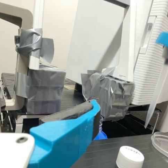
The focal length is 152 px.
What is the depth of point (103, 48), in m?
0.563
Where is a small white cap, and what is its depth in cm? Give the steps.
Position in the image: (130, 156)
Edges: (117, 156), (144, 156)
Size in pixels = 144 - 117 = 27 px
True size ≈ 4.2 cm
Depth = focal length * true size / size in pixels = 152 * 4.2 / 27 = 23.6 cm
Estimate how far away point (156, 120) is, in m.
0.663
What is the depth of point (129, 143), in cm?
33.3
